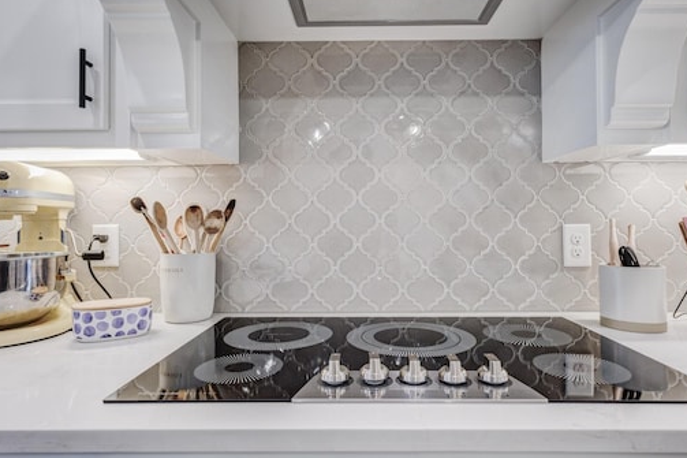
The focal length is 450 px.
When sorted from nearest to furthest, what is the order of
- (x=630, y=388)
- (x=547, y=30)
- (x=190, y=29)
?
(x=630, y=388) < (x=190, y=29) < (x=547, y=30)

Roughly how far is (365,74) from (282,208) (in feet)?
1.48

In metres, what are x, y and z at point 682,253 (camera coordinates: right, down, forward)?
(0.95, 0.07, 1.23)

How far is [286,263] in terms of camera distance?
1292 mm

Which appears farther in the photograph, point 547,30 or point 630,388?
point 547,30

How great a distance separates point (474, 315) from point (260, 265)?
2.04 feet

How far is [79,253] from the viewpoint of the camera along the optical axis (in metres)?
1.31

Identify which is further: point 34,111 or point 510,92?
point 510,92

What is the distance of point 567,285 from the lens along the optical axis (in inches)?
49.4

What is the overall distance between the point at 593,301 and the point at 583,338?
0.30 metres

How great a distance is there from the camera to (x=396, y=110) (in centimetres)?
127

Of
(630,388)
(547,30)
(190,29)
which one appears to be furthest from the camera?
(547,30)

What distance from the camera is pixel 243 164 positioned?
1286 millimetres

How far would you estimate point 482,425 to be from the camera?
0.60 meters

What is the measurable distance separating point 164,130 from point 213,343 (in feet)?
1.56

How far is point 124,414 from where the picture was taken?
65cm

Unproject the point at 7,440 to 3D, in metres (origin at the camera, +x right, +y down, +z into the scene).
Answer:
(-0.44, 0.28, 0.62)

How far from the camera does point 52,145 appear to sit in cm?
99

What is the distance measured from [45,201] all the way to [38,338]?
12.8 inches

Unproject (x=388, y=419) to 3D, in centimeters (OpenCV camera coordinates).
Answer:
(6, 26, 62)

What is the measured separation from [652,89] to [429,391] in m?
0.73

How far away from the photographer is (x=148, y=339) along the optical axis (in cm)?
103

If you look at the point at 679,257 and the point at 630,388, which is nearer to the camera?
the point at 630,388
